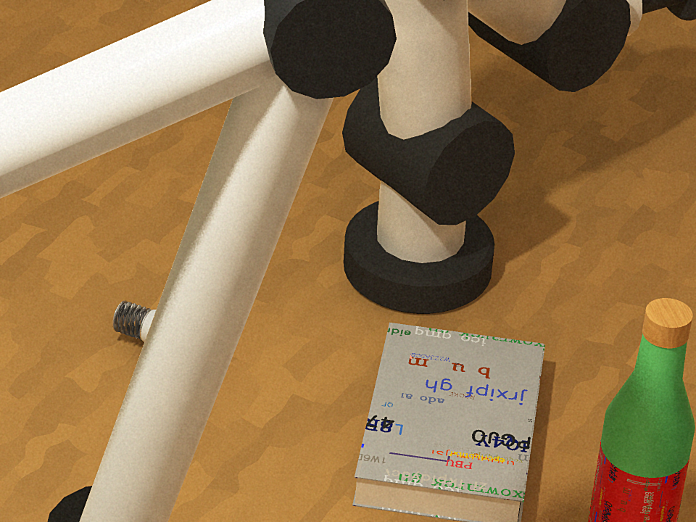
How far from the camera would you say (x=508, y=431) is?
1.62 metres

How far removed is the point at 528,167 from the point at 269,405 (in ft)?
1.28

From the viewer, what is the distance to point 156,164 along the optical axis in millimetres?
1910

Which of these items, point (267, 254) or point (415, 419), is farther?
point (415, 419)

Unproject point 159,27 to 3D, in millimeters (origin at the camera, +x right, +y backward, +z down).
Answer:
(-97, -1133, -120)

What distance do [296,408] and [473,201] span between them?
0.22m

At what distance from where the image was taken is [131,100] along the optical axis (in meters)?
1.12

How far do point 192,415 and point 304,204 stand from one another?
0.64m

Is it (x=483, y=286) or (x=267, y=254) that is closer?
(x=267, y=254)

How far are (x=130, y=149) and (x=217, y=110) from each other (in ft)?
0.32

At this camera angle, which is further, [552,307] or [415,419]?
[552,307]

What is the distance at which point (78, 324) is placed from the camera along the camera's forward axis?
173.6 centimetres

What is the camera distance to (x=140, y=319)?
169.4 centimetres

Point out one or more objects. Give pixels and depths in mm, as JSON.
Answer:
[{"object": "book", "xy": [450, 425], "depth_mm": 1620}]

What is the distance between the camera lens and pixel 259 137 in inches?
45.41

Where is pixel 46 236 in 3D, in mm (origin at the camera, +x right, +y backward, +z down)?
(-248, -1823, -20)

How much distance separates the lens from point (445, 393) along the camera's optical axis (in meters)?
1.65

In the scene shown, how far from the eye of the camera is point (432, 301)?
1.75 meters
